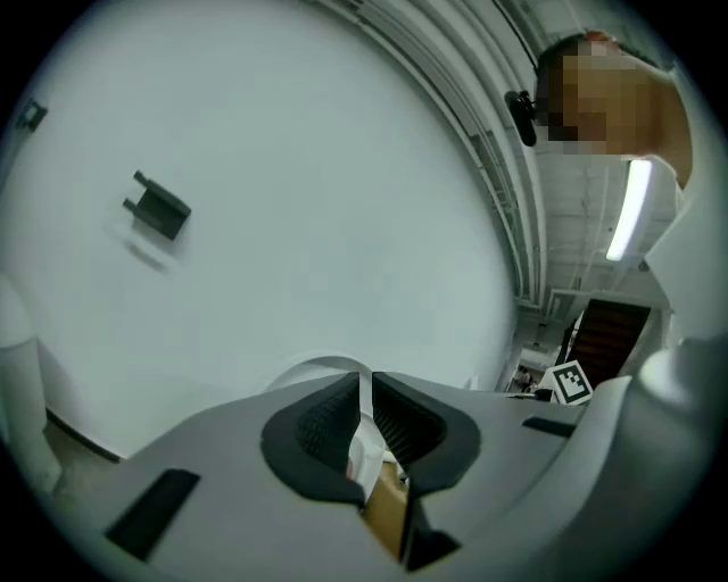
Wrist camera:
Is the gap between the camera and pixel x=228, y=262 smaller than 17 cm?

No.

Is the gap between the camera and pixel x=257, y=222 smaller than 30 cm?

No.

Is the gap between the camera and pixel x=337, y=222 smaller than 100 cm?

Yes.

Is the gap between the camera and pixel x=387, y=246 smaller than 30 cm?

No.

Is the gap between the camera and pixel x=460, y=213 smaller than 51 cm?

No.

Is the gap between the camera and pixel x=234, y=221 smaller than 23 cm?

No.

